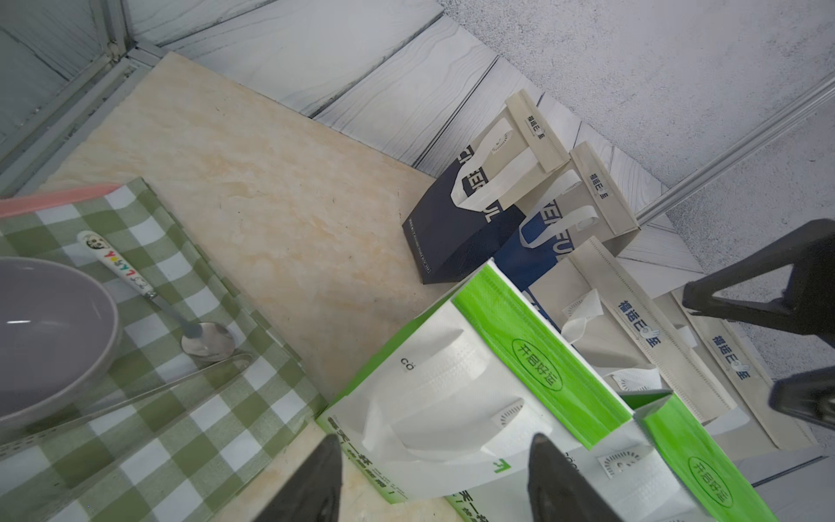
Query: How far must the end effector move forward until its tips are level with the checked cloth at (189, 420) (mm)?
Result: 109 mm from the fingertips.
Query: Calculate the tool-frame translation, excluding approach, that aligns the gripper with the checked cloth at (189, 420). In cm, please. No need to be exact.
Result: It's 20 cm to the left and 13 cm down in the gripper's frame.
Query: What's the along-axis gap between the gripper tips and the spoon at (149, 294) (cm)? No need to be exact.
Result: 18 cm forward.
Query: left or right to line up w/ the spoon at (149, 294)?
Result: It's left for the spoon at (149, 294).
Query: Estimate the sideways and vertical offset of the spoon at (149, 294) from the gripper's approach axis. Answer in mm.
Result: In the gripper's own frame, pointing the fingers straight at the spoon at (149, 294) calls for a shift of 262 mm to the left and 50 mm down.
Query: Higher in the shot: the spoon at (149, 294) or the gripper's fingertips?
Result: The spoon at (149, 294) is higher in the shot.
